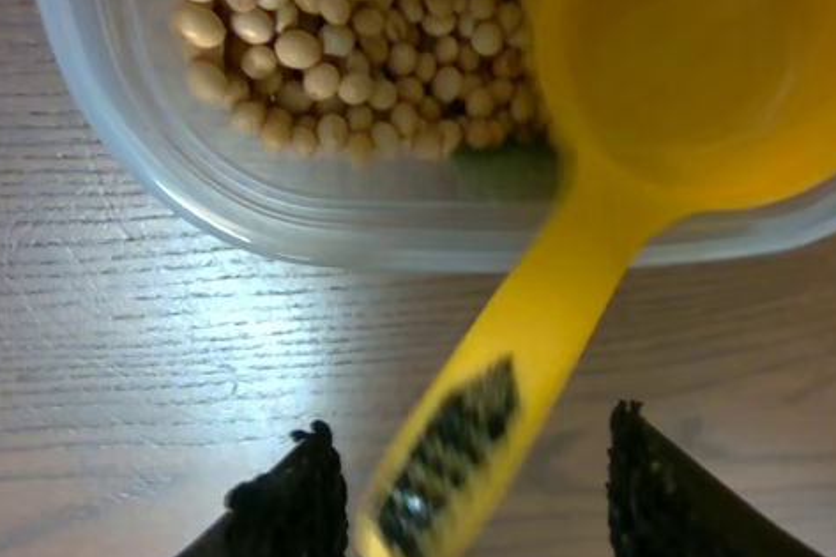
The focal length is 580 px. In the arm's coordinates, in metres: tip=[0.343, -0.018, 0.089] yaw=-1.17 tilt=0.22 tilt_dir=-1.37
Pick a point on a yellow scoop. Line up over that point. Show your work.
Yellow scoop: pixel (734, 66)
Spot straight below the gripper: (455, 470)
Gap right in the picture ≈ 0.062 m
Gap up in the picture ≈ 0.059 m
Picture right, in the arm's axes = (cos(yaw), sin(yaw)) = (cos(-1.17), sin(-1.17)) = (0.390, -0.921)
Picture up, in the arm's axes = (-sin(yaw), cos(yaw)) = (0.921, 0.390)
Move = gap right * picture right + gap up * picture up = 0.062 * (0.390, -0.921) + 0.059 * (0.921, 0.390) = (0.079, -0.034) m
New position = tip + move = (0.343, -0.018) + (0.079, -0.034) = (0.422, -0.052) m
Distance to move = sqrt(0.079^2 + (-0.034)^2) = 0.086 m
Lined up to begin with (within 0.02 m)? 0.086 >= 0.02, so no
